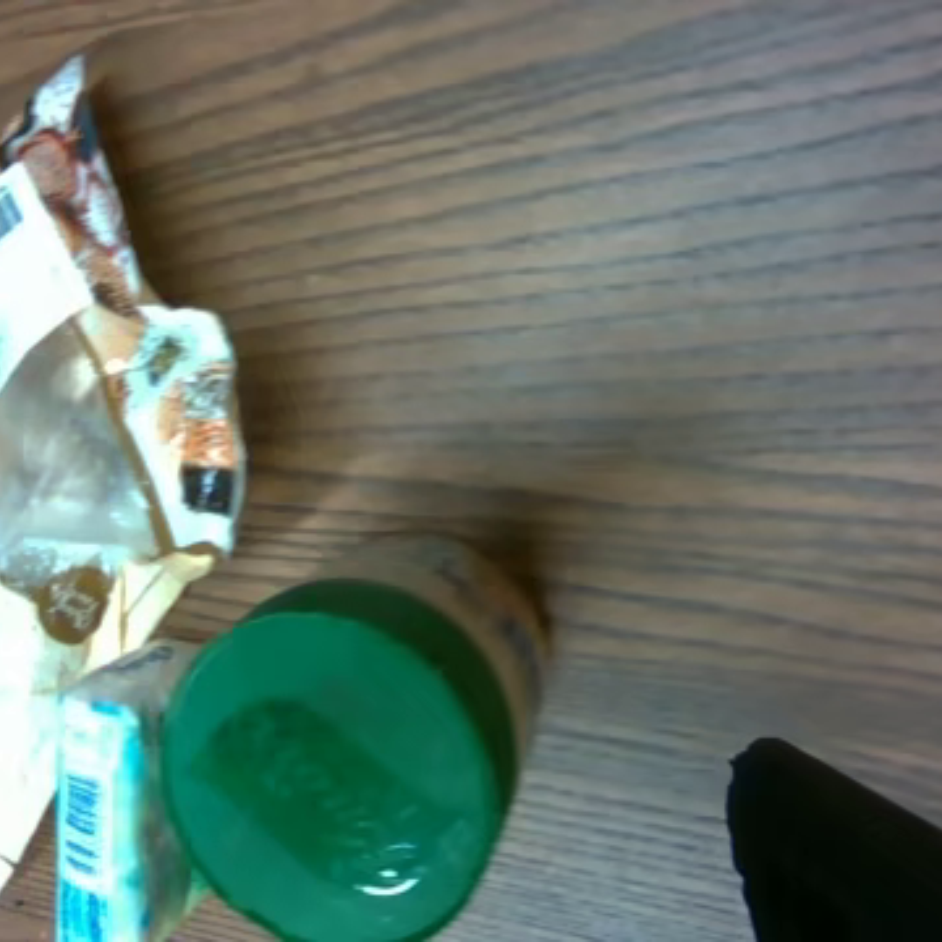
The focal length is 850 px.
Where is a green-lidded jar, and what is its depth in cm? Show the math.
Location: (349, 715)
Edge pixels: (178, 685), (516, 779)
Span in pixels = sqrt((516 - 178)**2 + (779 - 685)**2) = 351 px
Actual span ~ 6.4 cm
Distance = focal length * actual span / span in pixels = 850 * 6.4 / 351 = 15.5 cm
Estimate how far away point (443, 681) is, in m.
0.145
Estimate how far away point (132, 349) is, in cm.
20.4
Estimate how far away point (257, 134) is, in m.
0.233
